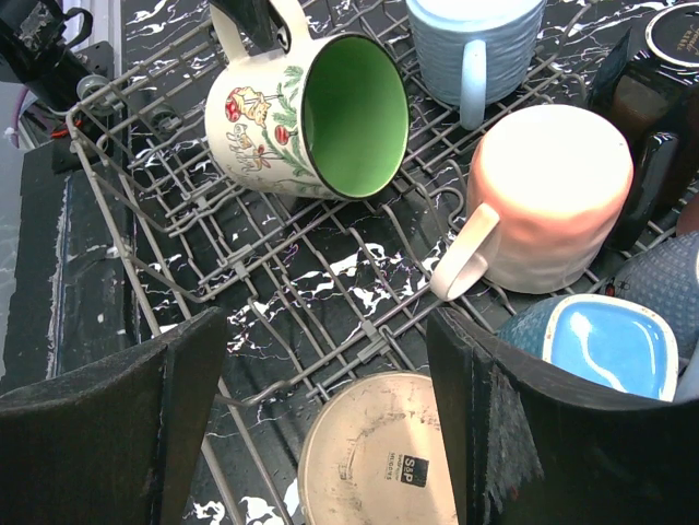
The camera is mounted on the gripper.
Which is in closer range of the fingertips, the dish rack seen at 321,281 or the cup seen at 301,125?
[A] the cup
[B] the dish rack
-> [A] the cup
